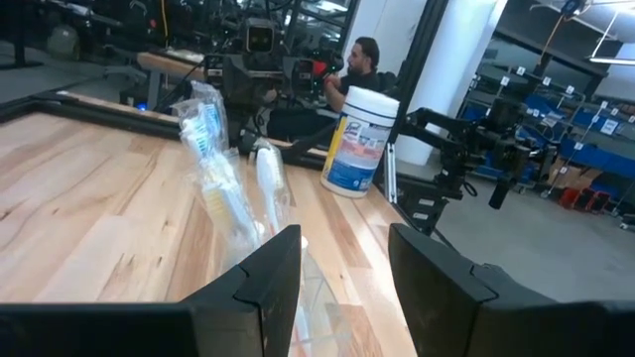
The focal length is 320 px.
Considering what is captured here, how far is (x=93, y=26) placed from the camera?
3859mm

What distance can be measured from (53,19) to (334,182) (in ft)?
16.450

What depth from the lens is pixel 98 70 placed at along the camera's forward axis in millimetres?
4181

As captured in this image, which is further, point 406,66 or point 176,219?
point 406,66

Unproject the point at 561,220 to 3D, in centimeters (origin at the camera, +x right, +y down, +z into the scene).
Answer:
(343.0, 55.6, 451.7)

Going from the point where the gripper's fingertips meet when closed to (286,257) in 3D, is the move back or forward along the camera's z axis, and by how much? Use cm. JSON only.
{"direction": "back", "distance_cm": 3.1}

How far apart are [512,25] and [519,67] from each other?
2.327 feet

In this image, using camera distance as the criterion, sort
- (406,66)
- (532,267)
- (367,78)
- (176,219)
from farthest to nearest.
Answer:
(532,267), (367,78), (406,66), (176,219)

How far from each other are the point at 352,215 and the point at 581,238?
15.619ft

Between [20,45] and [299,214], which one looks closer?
[299,214]

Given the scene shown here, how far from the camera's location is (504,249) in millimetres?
2972

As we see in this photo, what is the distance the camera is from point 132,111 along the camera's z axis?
0.775 meters

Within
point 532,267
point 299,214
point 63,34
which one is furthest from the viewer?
point 63,34

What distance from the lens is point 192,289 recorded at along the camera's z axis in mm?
323

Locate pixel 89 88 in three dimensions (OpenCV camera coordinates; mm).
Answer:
(-2527, -1021, 3498)

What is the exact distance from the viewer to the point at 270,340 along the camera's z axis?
65mm

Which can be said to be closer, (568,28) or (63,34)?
(63,34)

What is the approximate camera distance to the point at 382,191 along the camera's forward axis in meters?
0.763

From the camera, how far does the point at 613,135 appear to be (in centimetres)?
490.5

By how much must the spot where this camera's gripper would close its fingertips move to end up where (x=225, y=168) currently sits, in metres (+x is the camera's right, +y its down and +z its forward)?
(-0.069, -0.027, 0.092)

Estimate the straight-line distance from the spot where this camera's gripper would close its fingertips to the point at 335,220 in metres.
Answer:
0.457

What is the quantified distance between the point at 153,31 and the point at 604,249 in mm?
6181

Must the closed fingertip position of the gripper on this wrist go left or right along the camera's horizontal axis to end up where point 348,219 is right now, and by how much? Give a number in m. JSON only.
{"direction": "right", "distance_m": 0.042}

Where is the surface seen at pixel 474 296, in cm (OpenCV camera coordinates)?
(2.9, 2.2, 6.0)

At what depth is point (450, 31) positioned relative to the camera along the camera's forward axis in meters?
4.433

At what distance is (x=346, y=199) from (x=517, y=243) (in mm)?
3242

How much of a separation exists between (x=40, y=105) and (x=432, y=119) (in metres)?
0.920
